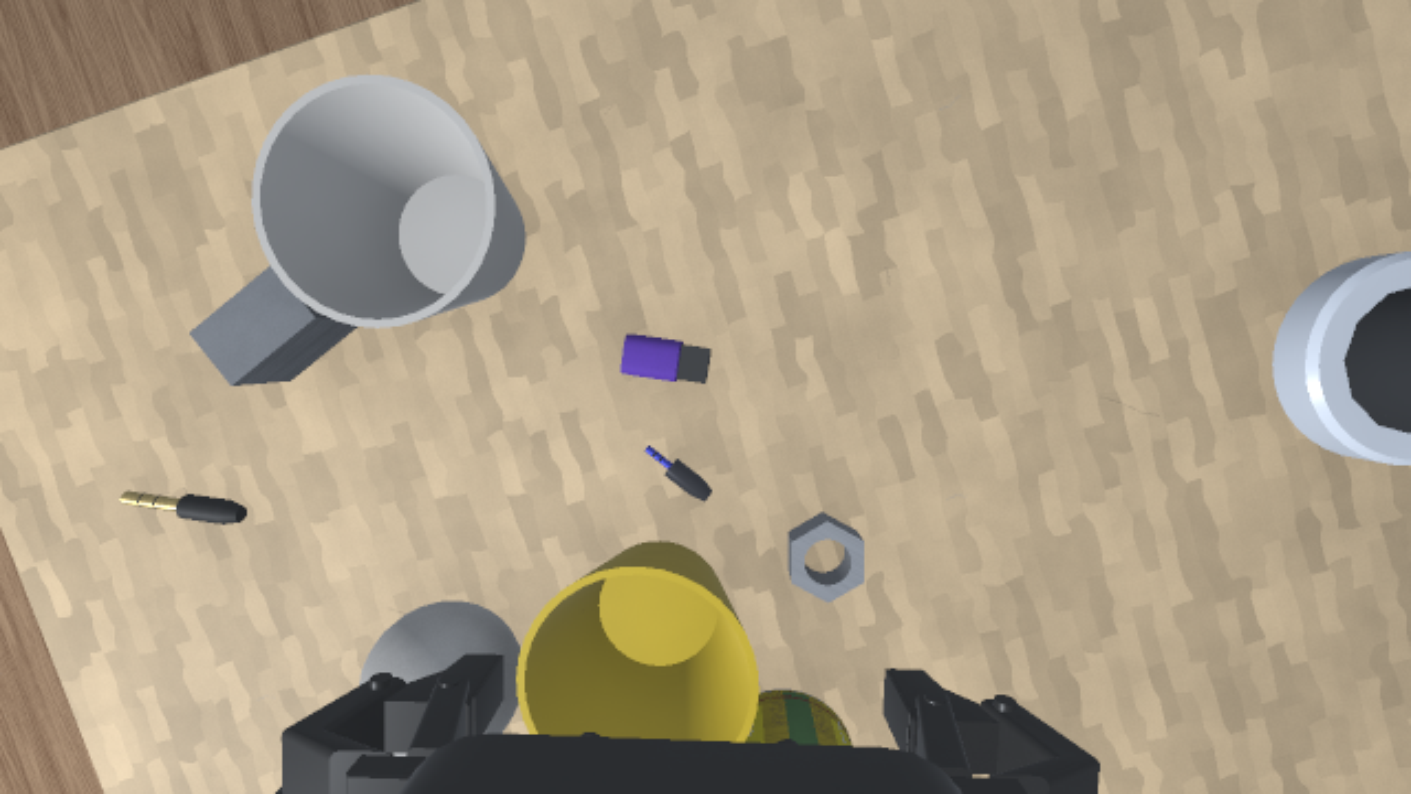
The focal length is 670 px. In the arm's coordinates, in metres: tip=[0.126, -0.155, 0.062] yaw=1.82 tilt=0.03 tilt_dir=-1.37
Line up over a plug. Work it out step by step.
Plug: pixel (682, 477)
Where the gripper would land: (711, 520)
Error right in the image ~ -0.014 m
Error up in the image ~ 0.022 m
Image right, in the arm's axes = (cos(yaw), sin(yaw)) = (cos(1.82), sin(1.82)) = (-0.247, 0.969)
Image up, in the arm's axes = (-sin(yaw), cos(yaw)) = (-0.969, -0.247)
Move = error right * image right + error up * image up = -0.014 * (-0.247, 0.969) + 0.022 * (-0.969, -0.247) = (-0.018, -0.019) m
Goal = tip + move = (0.126, -0.155) + (-0.018, -0.019) = (0.108, -0.174) m
Distance to move = sqrt((-0.018)**2 + (-0.019)**2) = 0.026 m
Lined up to begin with (within 0.02 m)? 0.026 >= 0.02, so no
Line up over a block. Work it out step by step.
Block: pixel (265, 334)
Where the gripper would land: (711, 520)
Error right in the image ~ -0.185 m
Error up in the image ~ 0.080 m
Image right, in the arm's axes = (cos(yaw), sin(yaw)) = (cos(1.82), sin(1.82)) = (-0.247, 0.969)
Image up, in the arm's axes = (-sin(yaw), cos(yaw)) = (-0.969, -0.247)
Move = error right * image right + error up * image up = -0.185 * (-0.247, 0.969) + 0.080 * (-0.969, -0.247) = (-0.032, -0.199) m
Goal = tip + move = (0.126, -0.155) + (-0.032, -0.199) = (0.094, -0.354) m
Distance to move = sqrt((-0.032)**2 + (-0.199)**2) = 0.202 m
Lined up to begin with (within 0.02 m)? 0.202 >= 0.02, so no
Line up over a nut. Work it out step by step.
Nut: pixel (834, 576)
Where the gripper would land: (711, 520)
Error right in the image ~ 0.057 m
Error up in the image ~ -0.021 m
Image right, in the arm's axes = (cos(yaw), sin(yaw)) = (cos(1.82), sin(1.82)) = (-0.247, 0.969)
Image up, in the arm's axes = (-sin(yaw), cos(yaw)) = (-0.969, -0.247)
Move = error right * image right + error up * image up = 0.057 * (-0.247, 0.969) + (-0.021) * (-0.969, -0.247) = (0.006, 0.060) m
Goal = tip + move = (0.126, -0.155) + (0.006, 0.060) = (0.132, -0.095) m
Distance to move = sqrt(0.006**2 + 0.060**2) = 0.060 m
Lined up to begin with (within 0.02 m)? 0.060 >= 0.02, so no
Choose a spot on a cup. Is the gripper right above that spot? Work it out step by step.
Cup: pixel (640, 653)
Where the gripper would land: (711, 520)
Error right in the image ~ -0.031 m
Error up in the image ~ -0.064 m
Image right, in the arm's axes = (cos(yaw), sin(yaw)) = (cos(1.82), sin(1.82)) = (-0.247, 0.969)
Image up, in the arm's axes = (-sin(yaw), cos(yaw)) = (-0.969, -0.247)
Move = error right * image right + error up * image up = -0.031 * (-0.247, 0.969) + (-0.064) * (-0.969, -0.247) = (0.070, -0.014) m
Goal = tip + move = (0.126, -0.155) + (0.070, -0.014) = (0.196, -0.169) m
Distance to move = sqrt(0.070**2 + (-0.014)**2) = 0.071 m
Lined up (within 0.02 m)? 0.071 >= 0.02, so no
